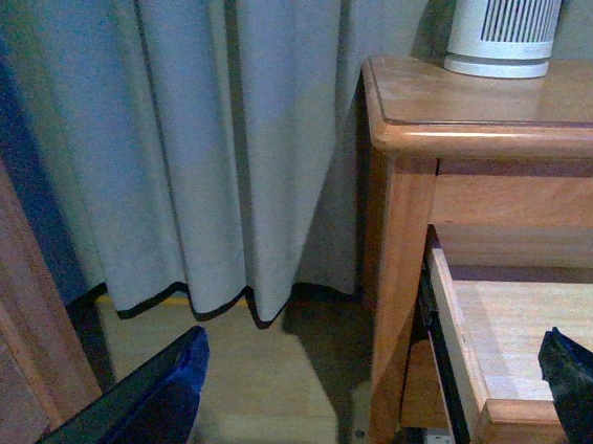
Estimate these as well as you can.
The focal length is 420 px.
- the drawer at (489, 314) ahead of fingertips along the tool axis: 21 centimeters
- L/R of the drawer w.r.t. gripper: Right
